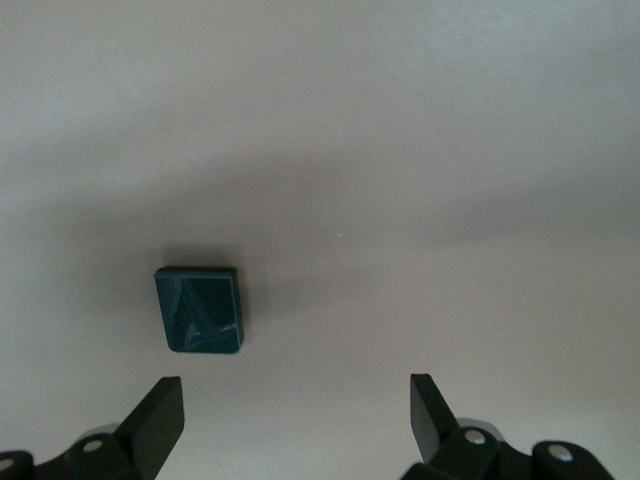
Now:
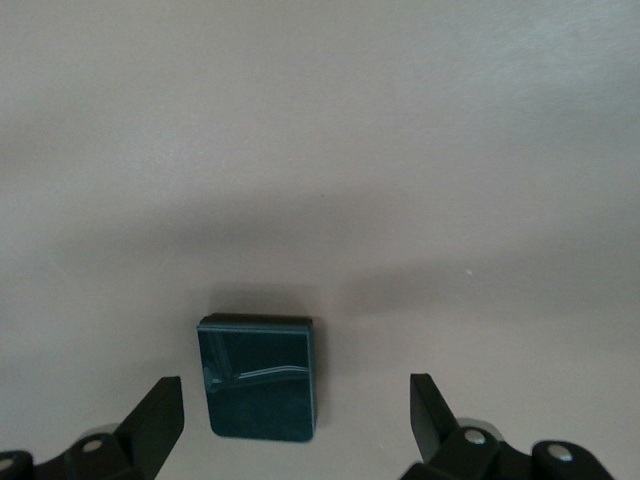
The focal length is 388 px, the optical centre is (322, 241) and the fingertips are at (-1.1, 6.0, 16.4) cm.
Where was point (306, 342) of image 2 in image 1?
[230, 284]
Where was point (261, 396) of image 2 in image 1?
[202, 322]
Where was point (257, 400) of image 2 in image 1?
[199, 325]
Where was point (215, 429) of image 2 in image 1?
[170, 346]
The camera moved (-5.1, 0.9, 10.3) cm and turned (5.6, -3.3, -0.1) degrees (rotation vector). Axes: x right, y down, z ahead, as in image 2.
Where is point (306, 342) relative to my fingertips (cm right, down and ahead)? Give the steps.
Match in image 1: (230, 284)
Lens distortion: small
Corrected for the turn = (230, 284) rotated by (-5.6, 3.3, 0.1) degrees = (252, 322)
Disparity in x = 252 - 306 = -54 px
Pixels from centre = 252 - 322 = -70 px
Depth = (focal length × move right - pixels from centre × move ahead) / disparity = (388 × (-5.1) - (-70) × 10.3) / (-54) = (-1978.8 - (-721)) / (-54) = -1257.8 / (-54) = 23.3 cm
Right of the camera = (x - centre x) × depth / focal length = (306 - 322) × 23.3 / 388 = -1.0 cm
Down from the camera = (y - centre y) × depth / focal length = (342 - 241) × 23.3 / 388 = 6.1 cm
From the fingertips = (right, down, depth) - fingertips = (-1.0, 6.1, 23.3) - (-1.1, 6.0, 16.4) = (0.1, 0.1, 6.9) cm
Between the fingers? no
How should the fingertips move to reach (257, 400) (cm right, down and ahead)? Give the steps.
Match in image 1: (199, 325)
Lens distortion: small
Corrected for the turn = (199, 325) rotated by (-5.6, 3.3, 0.1) degrees = (220, 364)
Disparity in x = 220 - 257 = -37 px
Pixels from centre = 220 - 322 = -102 px
Depth = (focal length × move right - pixels from centre × move ahead) / disparity = (388 × (-5.1) - (-102) × 10.3) / (-37) = (-1978.8 - (-1050.6)) / (-37) = -928.2 / (-37) = 25.1 cm
Right of the camera = (x - centre x) × depth / focal length = (257 - 322) × 25.1 / 388 = -4.2 cm
Down from the camera = (y - centre y) × depth / focal length = (400 - 241) × 25.1 / 388 = 10.3 cm
From the fingertips = (right, down, depth) - fingertips = (-4.2, 10.3, 25.1) - (-1.1, 6.0, 16.4) = (-3.1, 4.3, 8.7) cm
Between the fingers? no
